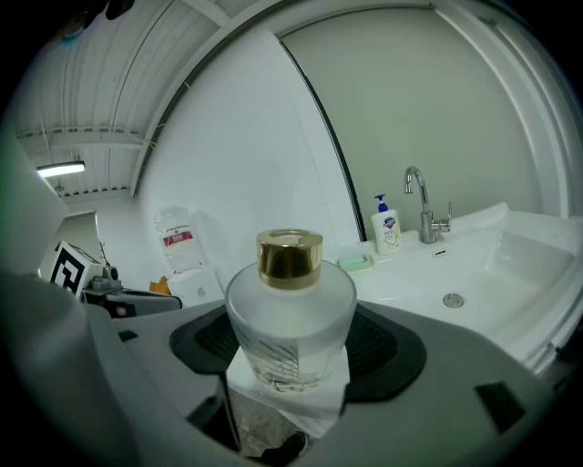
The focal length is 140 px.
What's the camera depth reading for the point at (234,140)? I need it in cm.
68.7

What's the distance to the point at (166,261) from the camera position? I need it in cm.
77.8

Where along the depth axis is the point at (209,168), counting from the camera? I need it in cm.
81.2

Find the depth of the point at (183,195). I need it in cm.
102.4

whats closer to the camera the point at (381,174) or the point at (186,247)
point at (381,174)

